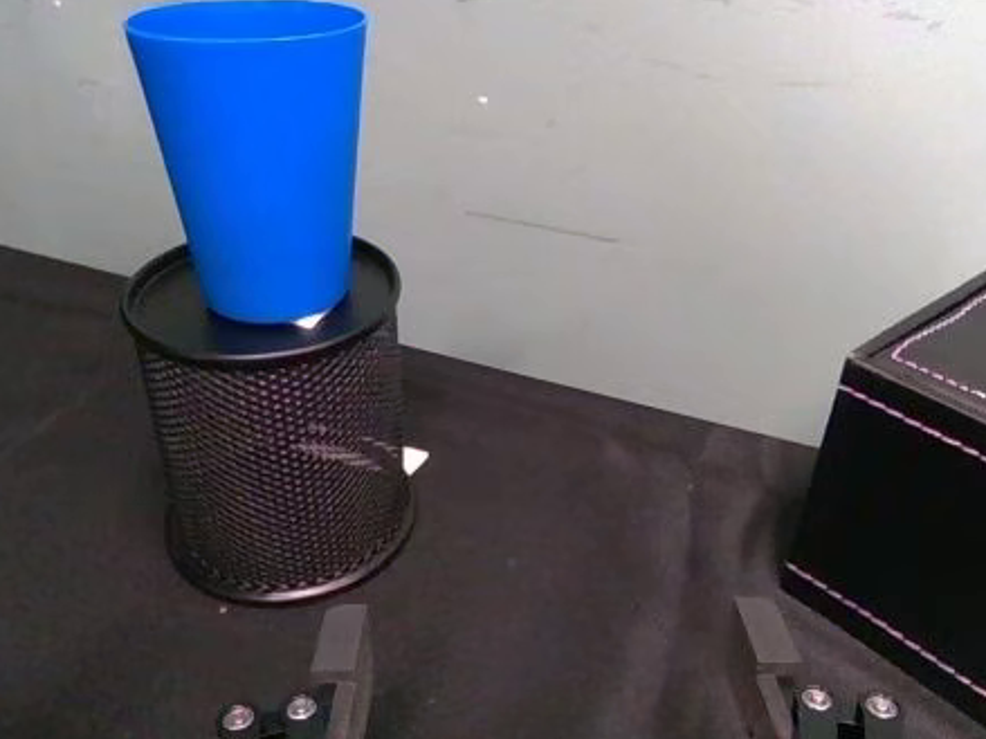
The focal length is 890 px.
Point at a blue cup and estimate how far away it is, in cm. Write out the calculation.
Position in the image: (250, 79)
Edge pixels: (165, 160), (355, 160)
Span in the image = 355 − 165 = 190 px
Real span ≈ 5.0 cm
Distance = focal length × real span ÷ span in the image = 890 × 5.0 ÷ 190 = 23.4 cm
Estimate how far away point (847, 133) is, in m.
0.555
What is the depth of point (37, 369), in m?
0.406
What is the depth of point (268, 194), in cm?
23.3
